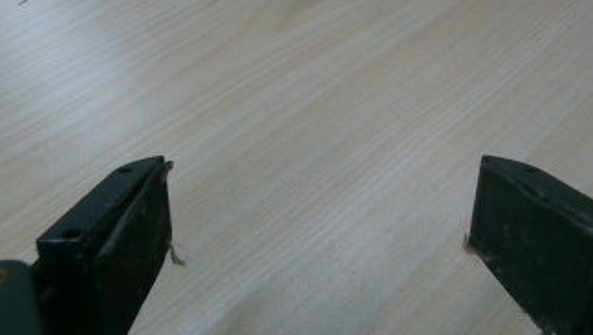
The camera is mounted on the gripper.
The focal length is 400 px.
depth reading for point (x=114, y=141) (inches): 7
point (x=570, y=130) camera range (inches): 7
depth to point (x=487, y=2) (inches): 9
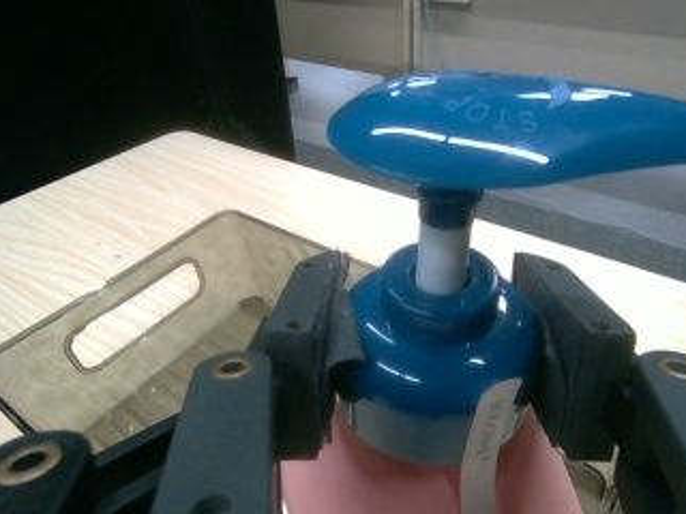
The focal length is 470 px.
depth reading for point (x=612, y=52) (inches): 50
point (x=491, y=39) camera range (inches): 57
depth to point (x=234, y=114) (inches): 58
